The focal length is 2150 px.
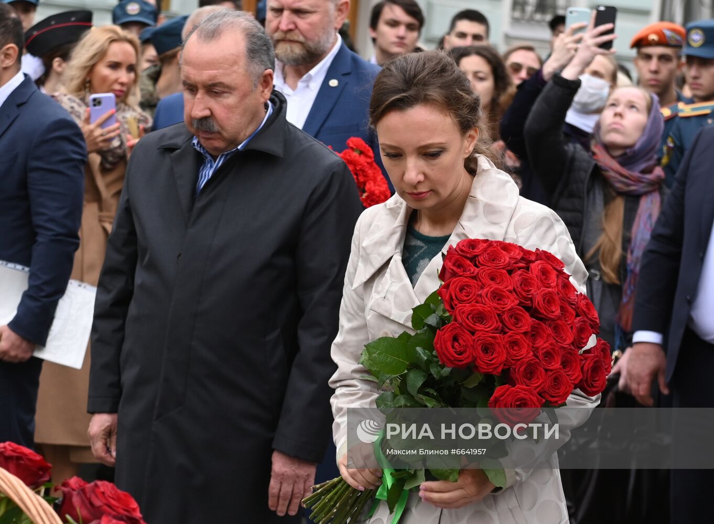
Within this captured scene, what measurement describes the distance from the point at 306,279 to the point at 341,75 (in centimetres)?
262

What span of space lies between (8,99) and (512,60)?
716 cm

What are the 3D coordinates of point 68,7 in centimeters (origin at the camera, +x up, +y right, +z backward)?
(270, -305, -2270)

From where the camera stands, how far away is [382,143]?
555 centimetres

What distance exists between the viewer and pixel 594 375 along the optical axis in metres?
4.95

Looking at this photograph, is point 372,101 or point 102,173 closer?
point 372,101

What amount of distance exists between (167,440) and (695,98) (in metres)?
7.85

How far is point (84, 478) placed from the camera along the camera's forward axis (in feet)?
40.5

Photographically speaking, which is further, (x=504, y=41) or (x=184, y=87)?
(x=504, y=41)

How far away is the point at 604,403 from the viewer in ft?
36.1

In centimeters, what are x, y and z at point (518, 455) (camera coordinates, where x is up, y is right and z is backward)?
(-45, 38, -502)

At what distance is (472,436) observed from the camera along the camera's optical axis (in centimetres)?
489

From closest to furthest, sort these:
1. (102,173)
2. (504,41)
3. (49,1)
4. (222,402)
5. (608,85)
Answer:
1. (222,402)
2. (102,173)
3. (608,85)
4. (49,1)
5. (504,41)

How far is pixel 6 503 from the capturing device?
4.28m

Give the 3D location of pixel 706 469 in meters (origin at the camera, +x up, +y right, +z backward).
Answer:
(-0.85, 1.43, -8.76)

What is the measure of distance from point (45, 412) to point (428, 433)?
21.1ft

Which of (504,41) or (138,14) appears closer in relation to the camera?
(138,14)

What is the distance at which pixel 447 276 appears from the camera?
16.7 ft

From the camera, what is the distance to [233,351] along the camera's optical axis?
6.86 meters

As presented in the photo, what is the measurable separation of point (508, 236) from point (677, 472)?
3504 mm

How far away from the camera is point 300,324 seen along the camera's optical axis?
6.97 metres

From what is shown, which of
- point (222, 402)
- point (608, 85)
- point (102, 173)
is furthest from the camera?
point (608, 85)

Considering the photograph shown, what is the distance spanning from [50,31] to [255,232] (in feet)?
19.6
